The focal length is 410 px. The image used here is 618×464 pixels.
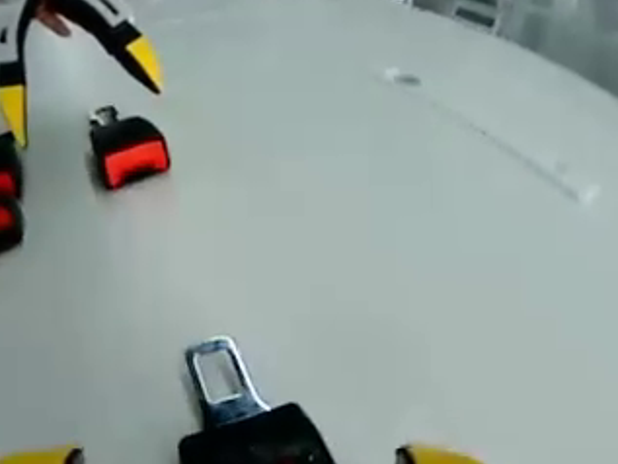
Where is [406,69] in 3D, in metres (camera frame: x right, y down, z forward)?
(0.138, -0.217, 0.514)

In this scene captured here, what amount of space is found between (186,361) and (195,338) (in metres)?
0.03

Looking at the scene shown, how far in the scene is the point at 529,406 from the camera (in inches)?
6.41

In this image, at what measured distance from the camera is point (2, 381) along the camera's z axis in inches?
5.62

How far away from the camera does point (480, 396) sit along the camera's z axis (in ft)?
0.55

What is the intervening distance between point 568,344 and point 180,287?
0.22 metres

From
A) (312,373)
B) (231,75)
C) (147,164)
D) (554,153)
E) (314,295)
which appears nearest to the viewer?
(312,373)

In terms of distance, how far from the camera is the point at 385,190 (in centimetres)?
28.1

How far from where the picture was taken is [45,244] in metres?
0.21

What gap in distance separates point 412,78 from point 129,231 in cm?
39.9

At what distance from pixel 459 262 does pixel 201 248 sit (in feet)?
0.49

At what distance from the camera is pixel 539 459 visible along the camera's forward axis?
142mm

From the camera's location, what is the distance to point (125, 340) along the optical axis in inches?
6.74

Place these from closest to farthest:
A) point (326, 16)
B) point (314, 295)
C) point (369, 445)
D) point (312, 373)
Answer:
point (369, 445) → point (312, 373) → point (314, 295) → point (326, 16)

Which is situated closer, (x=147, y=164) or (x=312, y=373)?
(x=312, y=373)

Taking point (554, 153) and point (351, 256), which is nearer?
point (351, 256)

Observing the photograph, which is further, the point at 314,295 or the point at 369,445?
the point at 314,295

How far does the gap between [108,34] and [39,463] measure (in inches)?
11.85

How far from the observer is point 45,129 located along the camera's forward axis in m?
0.34

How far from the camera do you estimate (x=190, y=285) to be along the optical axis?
0.20 metres

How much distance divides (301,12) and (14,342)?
2.723 feet

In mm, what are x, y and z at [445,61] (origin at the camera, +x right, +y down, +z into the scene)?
(221, -263, 578)

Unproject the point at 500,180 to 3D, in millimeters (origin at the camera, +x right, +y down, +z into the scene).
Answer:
(159, -44, 313)
